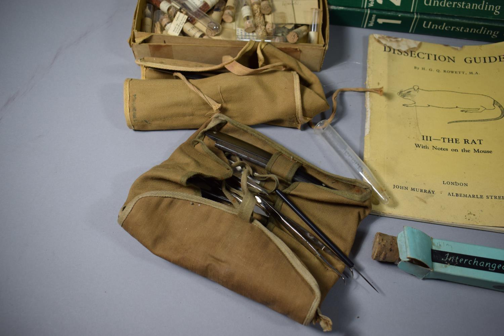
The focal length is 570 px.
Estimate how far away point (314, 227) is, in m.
0.540
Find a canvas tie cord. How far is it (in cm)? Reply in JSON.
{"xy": [344, 90], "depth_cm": 65.9}
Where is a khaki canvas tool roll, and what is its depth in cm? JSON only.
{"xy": [241, 231], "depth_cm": 52.3}
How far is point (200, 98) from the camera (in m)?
0.603
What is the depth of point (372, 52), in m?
0.682
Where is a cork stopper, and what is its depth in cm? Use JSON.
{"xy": [385, 248], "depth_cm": 54.4}
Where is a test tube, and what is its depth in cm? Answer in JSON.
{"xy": [350, 158], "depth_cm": 61.1}
